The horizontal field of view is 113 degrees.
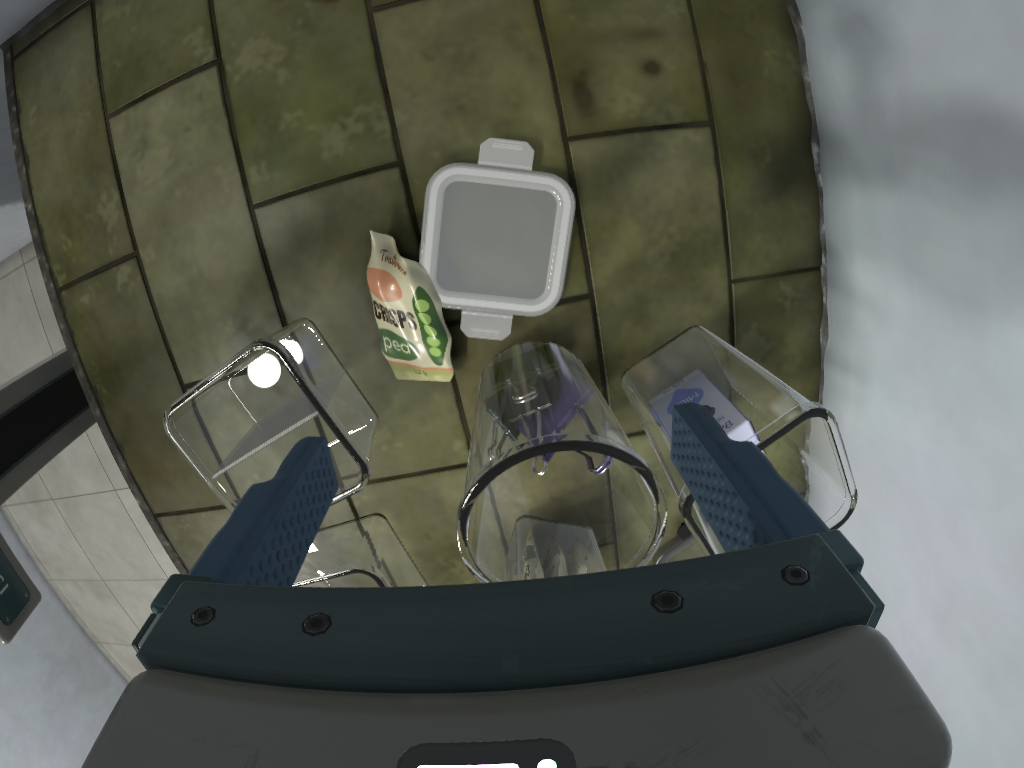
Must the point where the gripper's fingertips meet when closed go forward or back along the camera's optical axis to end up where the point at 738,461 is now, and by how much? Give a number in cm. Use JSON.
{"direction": "back", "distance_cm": 4.2}

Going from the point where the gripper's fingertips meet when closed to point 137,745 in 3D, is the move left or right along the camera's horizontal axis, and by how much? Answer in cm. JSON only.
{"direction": "left", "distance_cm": 4.3}

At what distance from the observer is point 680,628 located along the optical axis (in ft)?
0.199

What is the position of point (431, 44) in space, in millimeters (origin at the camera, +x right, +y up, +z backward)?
(-49, 205, -263)

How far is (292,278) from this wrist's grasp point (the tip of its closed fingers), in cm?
22.6

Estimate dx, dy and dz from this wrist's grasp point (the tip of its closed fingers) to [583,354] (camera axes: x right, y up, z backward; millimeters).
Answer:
(52, 41, -184)

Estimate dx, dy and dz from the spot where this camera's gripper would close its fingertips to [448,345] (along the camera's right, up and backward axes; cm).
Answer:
(-3.5, 4.4, -15.5)

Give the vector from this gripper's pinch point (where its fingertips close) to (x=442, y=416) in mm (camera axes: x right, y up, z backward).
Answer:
(-45, -2, -197)

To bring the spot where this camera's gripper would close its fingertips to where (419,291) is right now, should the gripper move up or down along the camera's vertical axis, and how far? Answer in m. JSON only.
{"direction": "up", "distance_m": 0.075}

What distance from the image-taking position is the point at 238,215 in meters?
0.296

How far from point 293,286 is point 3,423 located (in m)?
0.756

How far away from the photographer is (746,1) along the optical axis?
253mm

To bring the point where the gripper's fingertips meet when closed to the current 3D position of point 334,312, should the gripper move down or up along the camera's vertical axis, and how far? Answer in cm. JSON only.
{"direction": "up", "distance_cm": 6.8}

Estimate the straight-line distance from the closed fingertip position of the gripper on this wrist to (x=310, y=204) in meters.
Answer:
0.227

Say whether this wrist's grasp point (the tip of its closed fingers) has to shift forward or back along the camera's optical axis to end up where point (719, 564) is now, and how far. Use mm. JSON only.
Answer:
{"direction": "back", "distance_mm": 91}

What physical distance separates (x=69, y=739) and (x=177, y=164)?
2.646 m

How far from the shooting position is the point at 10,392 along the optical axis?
1.928 feet

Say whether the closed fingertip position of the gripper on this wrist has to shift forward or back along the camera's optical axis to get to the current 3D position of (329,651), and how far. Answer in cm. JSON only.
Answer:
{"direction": "back", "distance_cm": 10.1}

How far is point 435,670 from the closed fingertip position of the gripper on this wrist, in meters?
0.106

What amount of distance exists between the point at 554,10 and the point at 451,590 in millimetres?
320
